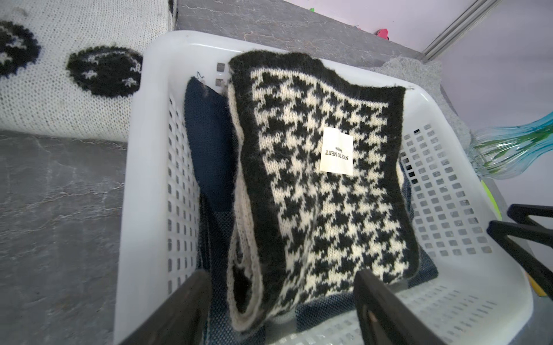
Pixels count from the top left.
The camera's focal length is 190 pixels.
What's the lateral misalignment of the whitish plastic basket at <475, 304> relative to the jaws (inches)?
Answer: Roughly 7.7 inches to the right for the whitish plastic basket at <475, 304>.
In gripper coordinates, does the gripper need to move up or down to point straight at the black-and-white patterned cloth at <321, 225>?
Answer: In the gripper's own frame, the vertical direction toward the black-and-white patterned cloth at <321, 225> is down.
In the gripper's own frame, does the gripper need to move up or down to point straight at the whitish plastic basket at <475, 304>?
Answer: To aim directly at the whitish plastic basket at <475, 304>, the end effector must shift, in its own frame, down.
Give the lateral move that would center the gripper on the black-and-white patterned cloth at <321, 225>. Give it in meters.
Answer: Looks like 0.043 meters to the right.
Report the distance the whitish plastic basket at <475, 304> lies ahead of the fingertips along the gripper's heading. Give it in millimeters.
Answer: 51 millimeters from the fingertips.
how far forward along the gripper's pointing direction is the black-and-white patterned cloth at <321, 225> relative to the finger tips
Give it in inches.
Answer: 3.3 inches along the approach axis.
